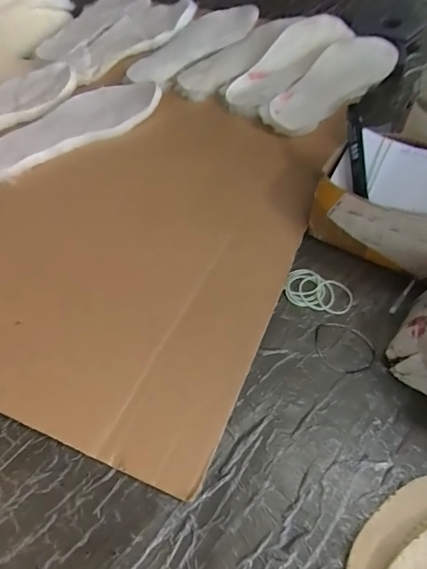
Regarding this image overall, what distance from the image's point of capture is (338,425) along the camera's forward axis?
1.277ft

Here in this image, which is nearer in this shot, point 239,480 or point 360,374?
point 239,480

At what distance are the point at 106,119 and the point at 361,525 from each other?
0.582 metres

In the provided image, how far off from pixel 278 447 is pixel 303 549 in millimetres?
81

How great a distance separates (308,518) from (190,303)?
0.766 feet

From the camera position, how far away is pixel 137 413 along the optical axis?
38.7 centimetres

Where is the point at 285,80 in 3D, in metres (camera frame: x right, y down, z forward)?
(0.107, -0.304, 0.652)

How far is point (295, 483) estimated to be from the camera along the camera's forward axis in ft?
1.173

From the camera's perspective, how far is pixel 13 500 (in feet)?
1.116

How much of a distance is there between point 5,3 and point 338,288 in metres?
0.782

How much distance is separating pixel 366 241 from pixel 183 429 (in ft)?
0.924

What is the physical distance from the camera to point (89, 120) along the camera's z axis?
61.6 cm

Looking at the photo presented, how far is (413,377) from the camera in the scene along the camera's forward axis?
0.397 m

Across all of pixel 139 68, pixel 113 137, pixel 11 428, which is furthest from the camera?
pixel 139 68

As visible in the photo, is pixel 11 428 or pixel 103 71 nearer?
pixel 11 428

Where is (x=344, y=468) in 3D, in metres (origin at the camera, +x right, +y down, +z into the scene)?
(0.114, 0.162, 0.365)

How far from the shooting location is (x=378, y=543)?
32.3 cm

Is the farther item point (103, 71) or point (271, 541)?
point (103, 71)

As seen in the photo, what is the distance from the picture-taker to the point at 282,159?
1.920ft

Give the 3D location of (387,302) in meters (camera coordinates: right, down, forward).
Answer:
(0.192, 0.021, 0.472)

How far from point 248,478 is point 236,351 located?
121 mm

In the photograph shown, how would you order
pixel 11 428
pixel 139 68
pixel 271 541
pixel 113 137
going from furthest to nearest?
pixel 139 68
pixel 113 137
pixel 11 428
pixel 271 541

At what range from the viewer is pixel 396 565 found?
0.303m
